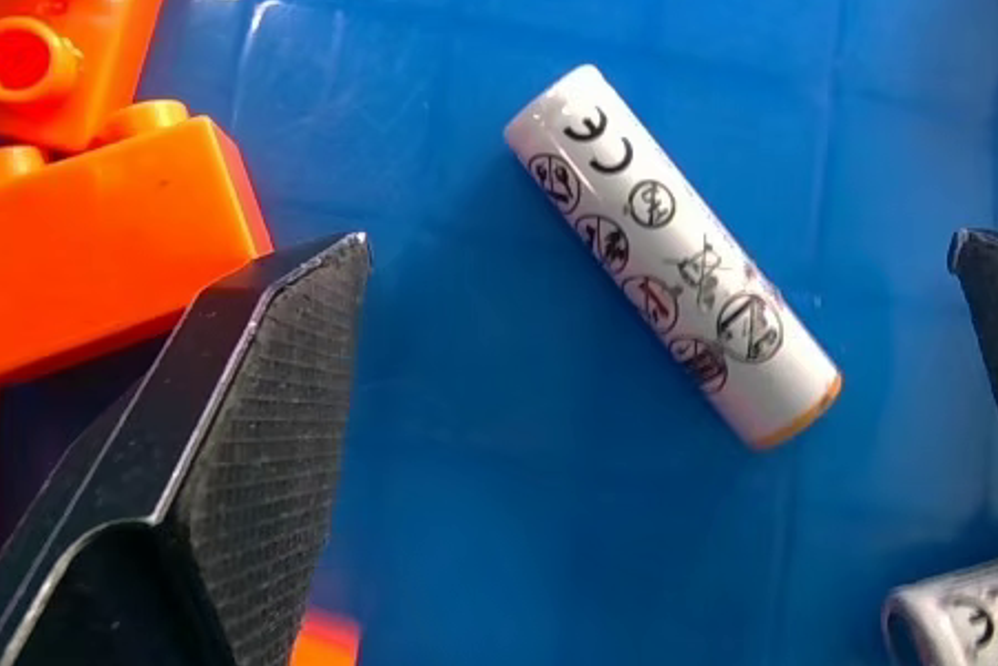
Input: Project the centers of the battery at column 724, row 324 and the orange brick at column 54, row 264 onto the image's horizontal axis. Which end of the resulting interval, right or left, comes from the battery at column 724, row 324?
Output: Right
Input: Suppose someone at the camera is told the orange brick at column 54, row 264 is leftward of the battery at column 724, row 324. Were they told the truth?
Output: Yes
